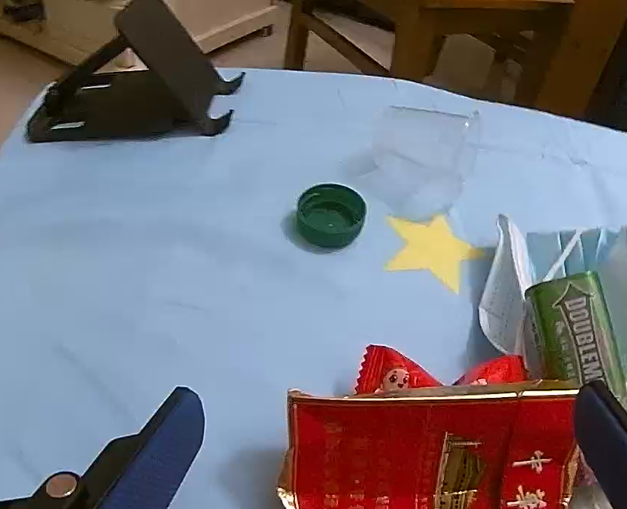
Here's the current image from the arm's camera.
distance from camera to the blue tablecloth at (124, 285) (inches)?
7.5
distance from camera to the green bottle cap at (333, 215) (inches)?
8.5
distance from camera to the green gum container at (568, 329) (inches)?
5.6
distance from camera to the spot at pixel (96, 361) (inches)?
6.6
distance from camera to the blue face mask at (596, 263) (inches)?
6.4
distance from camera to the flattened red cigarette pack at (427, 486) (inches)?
4.8
